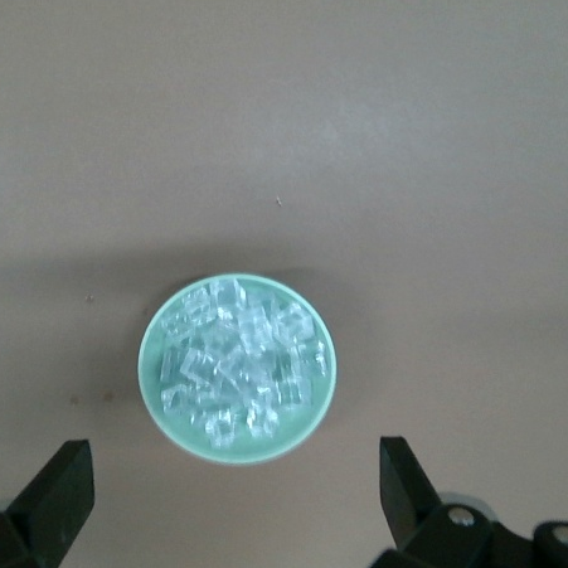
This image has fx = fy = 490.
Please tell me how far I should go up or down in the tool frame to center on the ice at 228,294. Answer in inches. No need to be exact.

In the gripper's own frame, the vertical correction needed to align with the ice at 228,294 is 1 inch up.

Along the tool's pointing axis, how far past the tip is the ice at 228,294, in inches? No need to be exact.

About 7 inches along the axis.

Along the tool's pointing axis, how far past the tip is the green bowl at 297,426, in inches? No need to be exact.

About 7 inches along the axis.

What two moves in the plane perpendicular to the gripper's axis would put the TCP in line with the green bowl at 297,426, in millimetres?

Move the gripper 33 millimetres right and 71 millimetres down.

